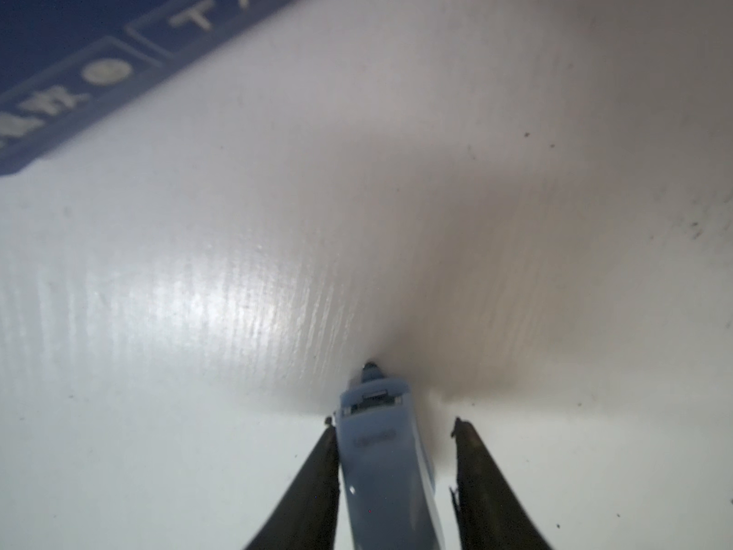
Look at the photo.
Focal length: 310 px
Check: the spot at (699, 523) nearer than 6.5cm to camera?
no
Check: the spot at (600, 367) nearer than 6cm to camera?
no
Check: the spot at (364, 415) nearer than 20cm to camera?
yes
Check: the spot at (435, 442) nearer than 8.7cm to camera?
no
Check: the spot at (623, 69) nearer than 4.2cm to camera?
no
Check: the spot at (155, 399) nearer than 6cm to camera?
no
